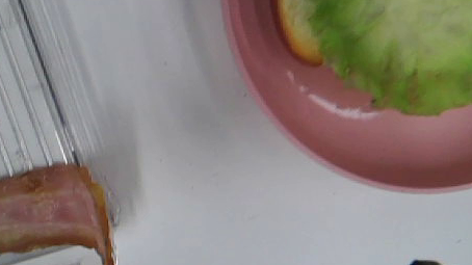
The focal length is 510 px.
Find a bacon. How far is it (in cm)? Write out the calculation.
Position in the image: (41, 211)
Opposite edges: (39, 250), (53, 164)
Apparent size = √((53 − 39)² + (250 − 164)²) = 87 px
Real size ≈ 4.8 cm
Distance = focal length × real size ÷ apparent size = 510 × 4.8 ÷ 87 = 28.1 cm
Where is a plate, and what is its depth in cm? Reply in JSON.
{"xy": [389, 161], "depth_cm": 28.1}
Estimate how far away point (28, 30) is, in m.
0.274
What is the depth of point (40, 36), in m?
0.275
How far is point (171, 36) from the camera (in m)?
0.279
